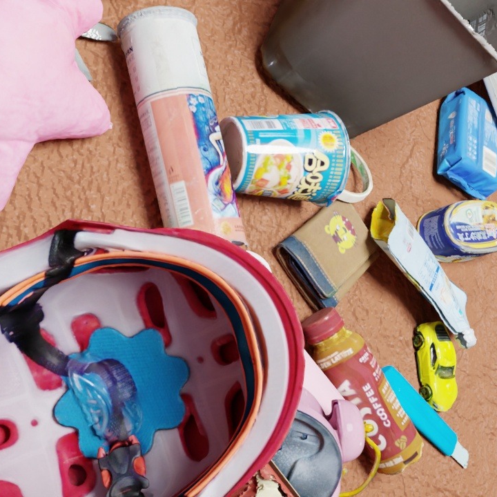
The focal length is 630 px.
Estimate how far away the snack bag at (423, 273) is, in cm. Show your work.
Edges: (374, 207), (476, 342)
Actual span across the line of sight ≈ 19.7 cm
Span in the image = √((476 − 374)² + (342 − 207)²) = 169 px
Distance = focal length × actual span ÷ span in the image = 630 × 19.7 ÷ 169 = 73.4 cm
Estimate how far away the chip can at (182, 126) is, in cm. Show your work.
Edges: (154, 6), (206, 232)
Actual span across the line of sight ≈ 20.5 cm
Span in the image = √((206 − 154)² + (232 − 6)²) = 232 px
Distance = focal length × actual span ÷ span in the image = 630 × 20.5 ÷ 232 = 55.7 cm
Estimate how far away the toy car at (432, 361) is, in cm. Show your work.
Edges: (431, 322), (444, 411)
Actual span across the line of sight ≈ 10.6 cm
Span in the image = √((444 − 431)² + (411 − 322)²) = 90 px
Distance = focal length × actual span ÷ span in the image = 630 × 10.6 ÷ 90 = 74.2 cm
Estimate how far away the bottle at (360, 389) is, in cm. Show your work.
Edges: (316, 311), (406, 466)
Actual span across the line of sight ≈ 17.9 cm
Span in the image = √((406 − 316)² + (466 − 311)²) = 179 px
Distance = focal length × actual span ÷ span in the image = 630 × 17.9 ÷ 179 = 63.0 cm
